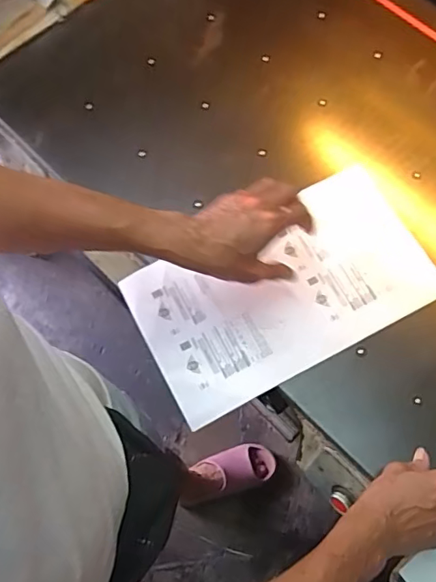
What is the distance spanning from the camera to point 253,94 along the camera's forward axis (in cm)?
77.7

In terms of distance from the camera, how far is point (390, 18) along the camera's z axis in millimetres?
828

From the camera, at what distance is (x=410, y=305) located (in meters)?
0.596

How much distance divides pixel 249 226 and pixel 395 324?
21.9cm

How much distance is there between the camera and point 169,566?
4.239ft

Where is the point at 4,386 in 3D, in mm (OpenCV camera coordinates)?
(-111, 54, 280)

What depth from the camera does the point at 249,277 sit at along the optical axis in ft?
1.760

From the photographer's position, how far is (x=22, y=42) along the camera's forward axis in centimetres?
86.4

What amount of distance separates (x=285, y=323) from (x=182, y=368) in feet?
0.441

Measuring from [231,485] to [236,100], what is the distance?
986 mm

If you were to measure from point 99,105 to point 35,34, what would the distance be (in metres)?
0.165

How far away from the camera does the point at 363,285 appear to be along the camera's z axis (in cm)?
61.7

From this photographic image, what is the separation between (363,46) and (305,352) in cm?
49.4

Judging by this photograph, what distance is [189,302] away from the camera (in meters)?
0.637

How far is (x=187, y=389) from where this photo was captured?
0.592 metres

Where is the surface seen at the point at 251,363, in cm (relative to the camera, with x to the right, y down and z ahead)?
(4.4, 9.1, 59.4)

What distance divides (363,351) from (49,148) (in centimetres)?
52.6

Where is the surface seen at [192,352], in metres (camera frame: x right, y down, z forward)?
(-0.026, 0.080, 0.611)
